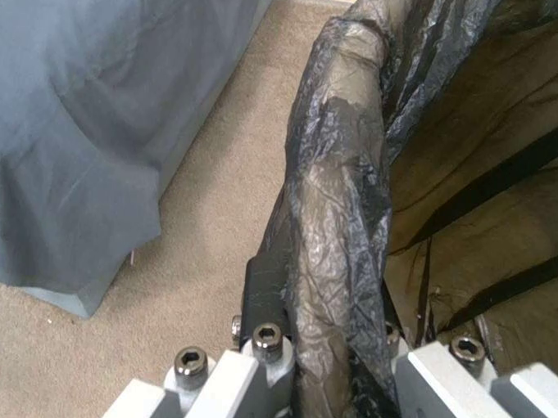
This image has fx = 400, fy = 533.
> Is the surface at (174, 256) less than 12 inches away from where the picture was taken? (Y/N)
N.
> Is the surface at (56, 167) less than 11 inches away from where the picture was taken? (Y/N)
N.
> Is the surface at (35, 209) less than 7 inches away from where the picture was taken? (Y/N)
N.
